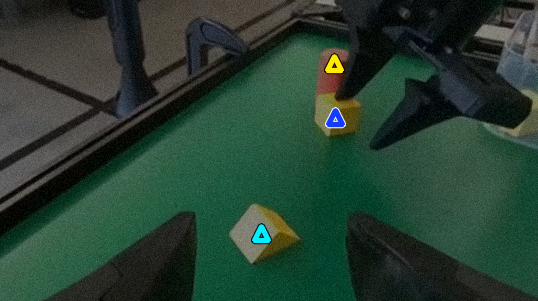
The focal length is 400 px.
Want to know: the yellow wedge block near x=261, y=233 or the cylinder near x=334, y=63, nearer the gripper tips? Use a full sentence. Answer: Between the yellow wedge block near x=261, y=233 and the cylinder near x=334, y=63, the end effector is closest to the yellow wedge block.
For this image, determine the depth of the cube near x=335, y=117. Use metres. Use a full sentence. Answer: The depth at the cube near x=335, y=117 is 0.37 m.
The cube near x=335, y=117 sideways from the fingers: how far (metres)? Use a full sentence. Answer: For the fingers to line up with the cube near x=335, y=117, the hand should shift 0.08 m right.
